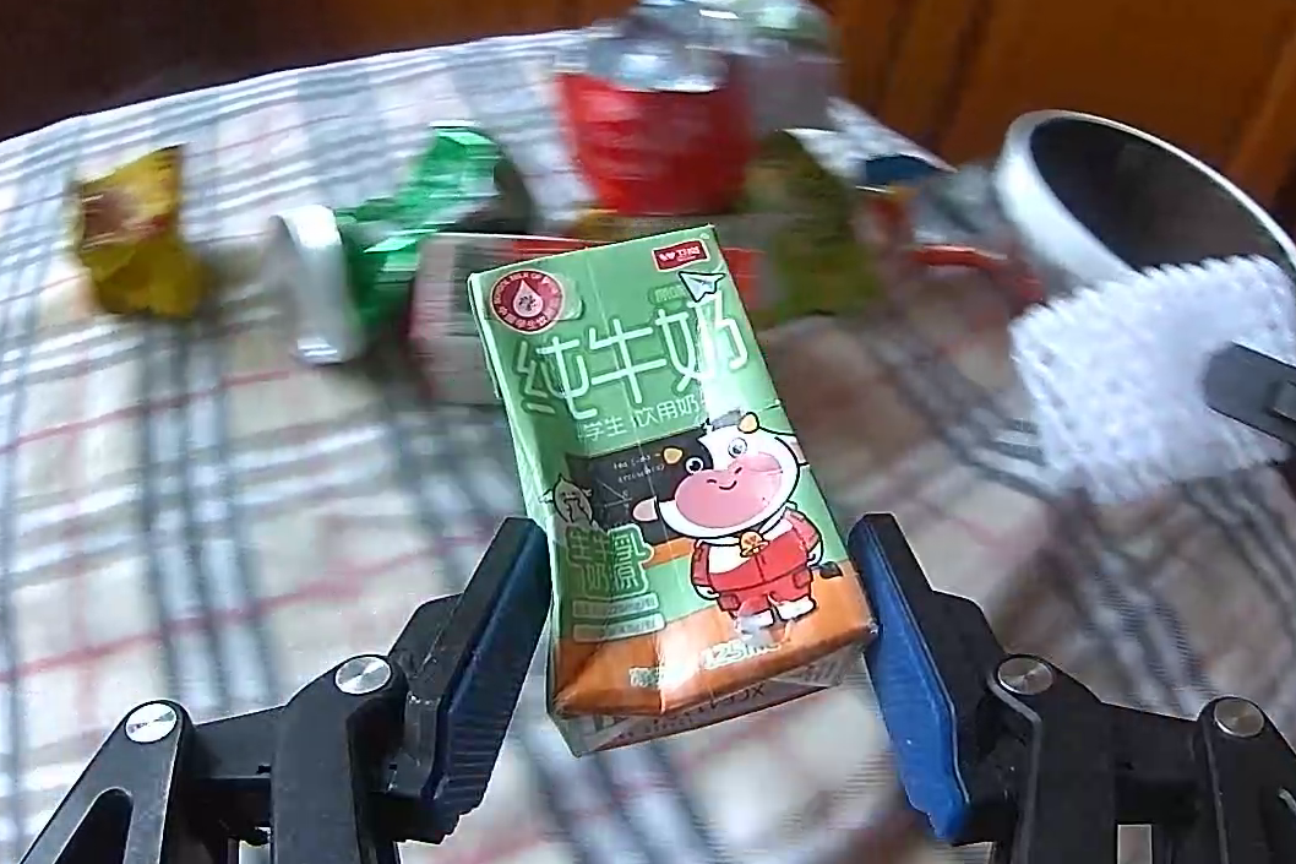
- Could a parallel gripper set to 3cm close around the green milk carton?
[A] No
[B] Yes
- A
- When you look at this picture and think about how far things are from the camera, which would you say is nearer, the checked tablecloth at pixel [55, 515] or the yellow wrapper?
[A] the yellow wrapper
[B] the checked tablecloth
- B
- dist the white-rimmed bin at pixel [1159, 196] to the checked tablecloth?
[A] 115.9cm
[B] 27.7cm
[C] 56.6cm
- C
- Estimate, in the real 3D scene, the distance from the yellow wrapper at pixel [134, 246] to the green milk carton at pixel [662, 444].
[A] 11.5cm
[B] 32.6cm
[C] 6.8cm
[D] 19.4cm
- D
